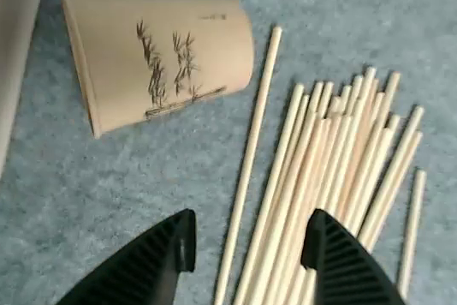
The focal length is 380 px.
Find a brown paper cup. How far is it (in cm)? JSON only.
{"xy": [153, 56], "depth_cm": 17.9}
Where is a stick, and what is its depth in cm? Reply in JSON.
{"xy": [276, 32], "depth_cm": 25.3}
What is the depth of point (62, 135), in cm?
22.6
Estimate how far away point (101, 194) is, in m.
0.23
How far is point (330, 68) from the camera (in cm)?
26.5
